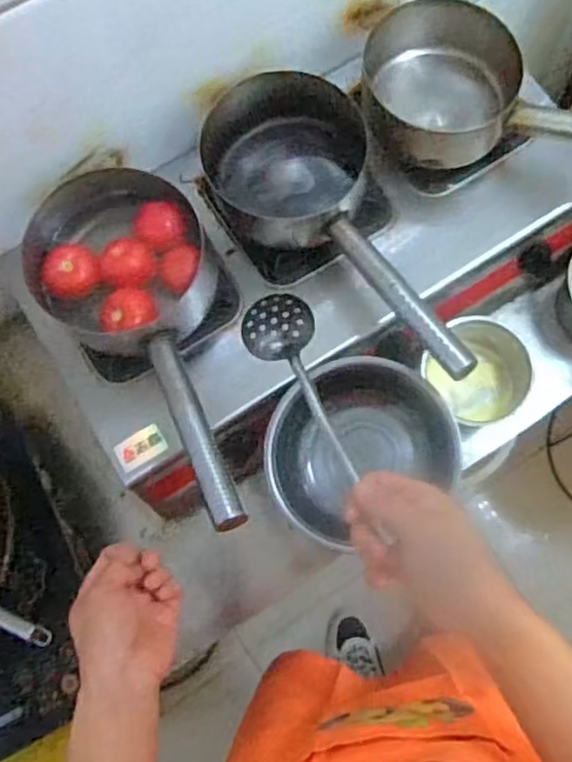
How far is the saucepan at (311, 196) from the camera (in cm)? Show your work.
Opposite edges: (311, 75), (453, 377)
Real span ≈ 37.2 cm
Span in pixels = √((453 − 311)² + (377 − 75)²) = 334 px
Focal length ≈ 670 px
Distance = focal length × real span / span in pixels = 670 × 37.2 / 334 = 74.6 cm
